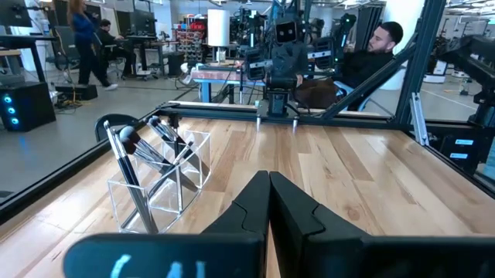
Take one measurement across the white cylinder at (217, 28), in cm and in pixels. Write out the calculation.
Physical span ≈ 15.1 cm
Edges: (208, 28), (229, 28)
Apparent span = 229 - 208 = 21 px
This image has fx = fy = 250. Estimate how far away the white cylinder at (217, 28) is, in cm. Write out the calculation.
Depth = focal length × physical span / apparent span = 250 × 15.1 / 21 = 179.8 cm
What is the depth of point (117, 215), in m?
0.346
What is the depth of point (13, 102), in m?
2.572
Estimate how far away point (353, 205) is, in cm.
38.9
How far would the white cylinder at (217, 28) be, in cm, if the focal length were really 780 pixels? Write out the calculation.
Depth = focal length × physical span / apparent span = 780 × 15.1 / 21 = 560.9 cm
